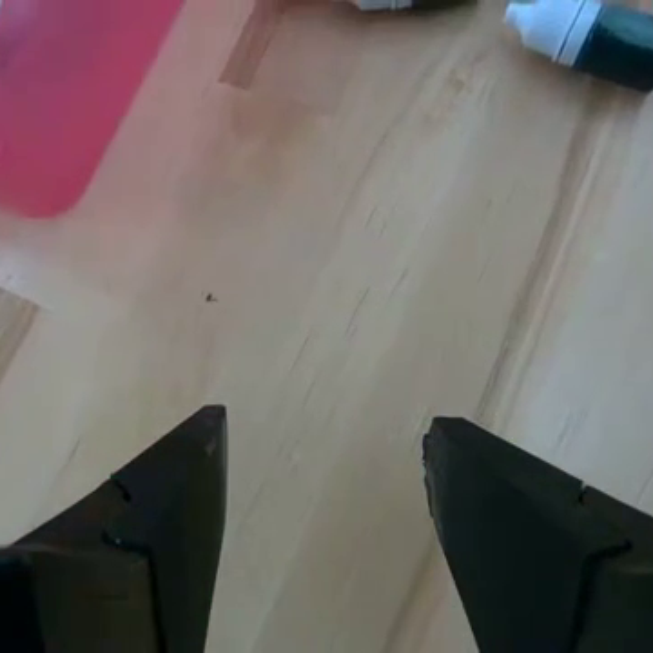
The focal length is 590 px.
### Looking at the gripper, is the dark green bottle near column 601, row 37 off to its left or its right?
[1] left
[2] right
[2]

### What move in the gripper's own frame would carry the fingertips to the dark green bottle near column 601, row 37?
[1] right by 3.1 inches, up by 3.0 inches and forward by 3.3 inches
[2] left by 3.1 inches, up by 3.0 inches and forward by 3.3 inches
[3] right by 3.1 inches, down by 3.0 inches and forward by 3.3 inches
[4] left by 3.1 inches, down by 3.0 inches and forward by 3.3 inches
[1]

